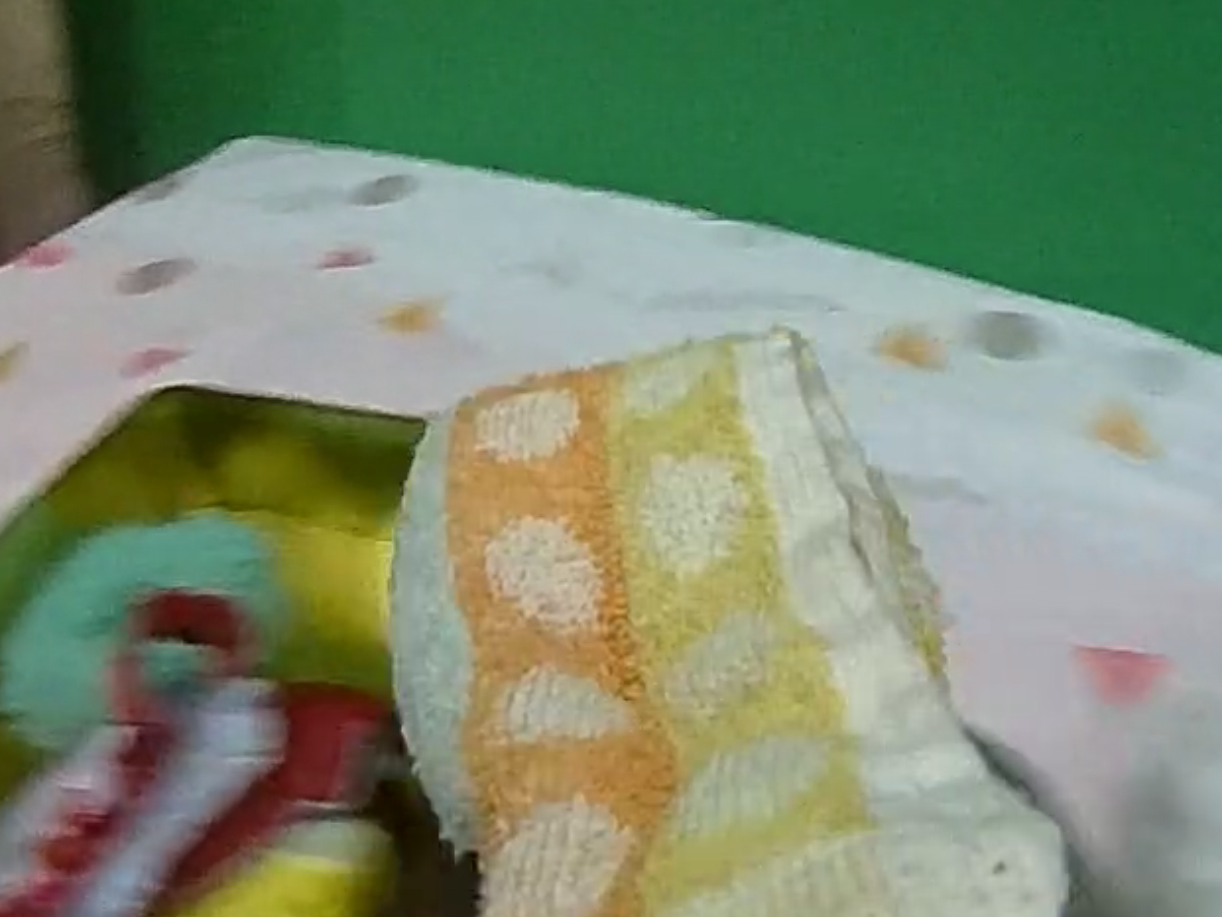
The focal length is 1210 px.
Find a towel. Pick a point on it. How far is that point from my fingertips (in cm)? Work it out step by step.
Where the fingertips would meet: pixel (649, 894), depth ≈ 12.9 cm
Towel: pixel (664, 612), depth ≈ 13.0 cm
Ahead = object depth − fingertip depth = 13.0 − 12.9 = 0.1 cm
Right of the fingertips ≈ 0.2 cm
Down from the fingertips ≈ -3.1 cm
Distance = √(ahead² + right² + down²) = √(0.1² + 0.2² + (-3.1)²) = 3.1 cm
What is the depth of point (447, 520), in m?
0.146
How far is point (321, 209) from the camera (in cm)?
56.4
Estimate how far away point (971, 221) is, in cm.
46.1
